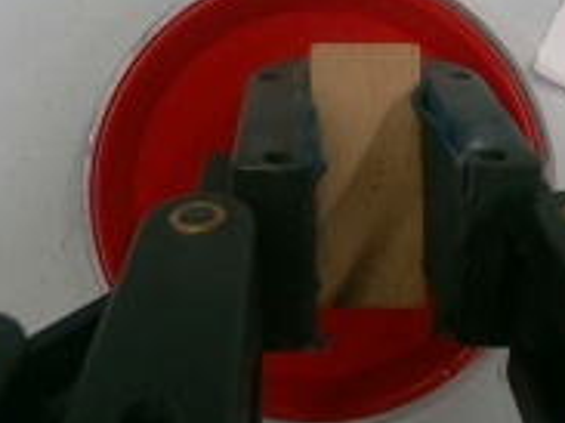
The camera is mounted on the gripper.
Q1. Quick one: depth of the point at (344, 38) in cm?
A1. 11.3 cm

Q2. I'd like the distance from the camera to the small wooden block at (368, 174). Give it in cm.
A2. 9.7 cm

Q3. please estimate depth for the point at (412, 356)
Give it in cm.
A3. 11.1 cm

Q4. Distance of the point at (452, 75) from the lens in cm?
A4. 9.7 cm

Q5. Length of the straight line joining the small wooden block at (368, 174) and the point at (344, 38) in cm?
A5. 2.9 cm

